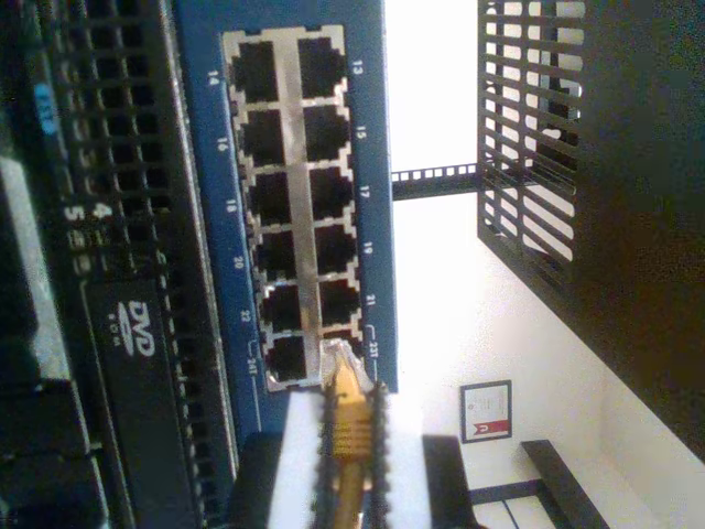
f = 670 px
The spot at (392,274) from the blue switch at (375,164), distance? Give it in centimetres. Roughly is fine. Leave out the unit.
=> 3
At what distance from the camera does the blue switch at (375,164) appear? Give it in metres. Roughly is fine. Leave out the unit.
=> 0.15
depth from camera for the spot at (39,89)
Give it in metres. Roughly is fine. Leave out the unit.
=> 0.13
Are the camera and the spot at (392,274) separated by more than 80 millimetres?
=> Yep
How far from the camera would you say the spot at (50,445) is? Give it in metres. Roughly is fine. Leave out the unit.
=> 0.15
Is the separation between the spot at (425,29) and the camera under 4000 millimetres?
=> Yep
